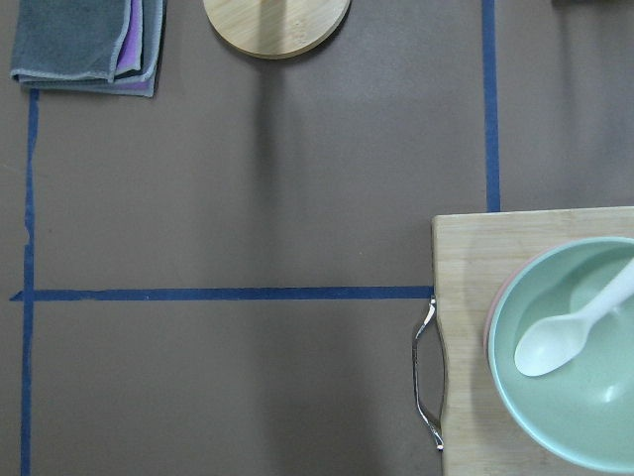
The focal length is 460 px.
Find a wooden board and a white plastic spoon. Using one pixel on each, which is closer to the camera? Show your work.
Wooden board: at (264, 29), depth ~ 38.2 cm
White plastic spoon: at (553, 339), depth ~ 30.5 cm
Comparison: 30.5 < 38.2
Closer to the camera: white plastic spoon
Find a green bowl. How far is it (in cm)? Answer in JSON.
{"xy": [576, 409], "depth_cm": 30.6}
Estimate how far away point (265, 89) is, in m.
0.392
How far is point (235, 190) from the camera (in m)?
0.390
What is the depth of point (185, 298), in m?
0.391
